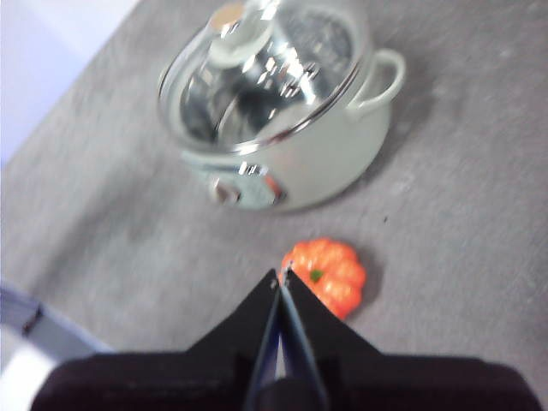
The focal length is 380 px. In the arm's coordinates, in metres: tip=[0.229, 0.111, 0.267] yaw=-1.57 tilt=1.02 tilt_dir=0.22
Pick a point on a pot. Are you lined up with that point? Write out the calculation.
Pot: pixel (276, 96)
Spot straight below the gripper: (376, 399)
Error right in the picture ≈ -0.074 m
Error up in the picture ≈ 0.349 m
Picture right, in the arm's axes = (cos(yaw), sin(yaw)) = (cos(-1.57), sin(-1.57)) = (0.001, -1.000)
Picture up, in the arm's axes = (-sin(yaw), cos(yaw)) = (1.000, 0.001)
Move = error right * picture right + error up * picture up = -0.074 * (0.001, -1.000) + 0.349 * (1.000, 0.001) = (0.349, 0.074) m
Goal = tip + move = (0.229, 0.111) + (0.349, 0.074) = (0.578, 0.185) m
Length of the move = sqrt(0.349^2 + 0.074^2) = 0.357 m
Lined up (within 0.02 m)? 0.357 >= 0.02, so no
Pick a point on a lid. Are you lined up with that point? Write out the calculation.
Lid: pixel (288, 70)
Spot straight below the gripper: (376, 399)
Error right in the picture ≈ -0.048 m
Error up in the picture ≈ 0.349 m
Picture right, in the arm's axes = (cos(yaw), sin(yaw)) = (cos(-1.57), sin(-1.57)) = (0.001, -1.000)
Picture up, in the arm's axes = (-sin(yaw), cos(yaw)) = (1.000, 0.001)
Move = error right * picture right + error up * picture up = -0.048 * (0.001, -1.000) + 0.349 * (1.000, 0.001) = (0.349, 0.048) m
Goal = tip + move = (0.229, 0.111) + (0.349, 0.048) = (0.578, 0.159) m
Length of the move = sqrt(0.349^2 + 0.048^2) = 0.352 m
Lined up (within 0.02 m)? 0.352 >= 0.02, so no
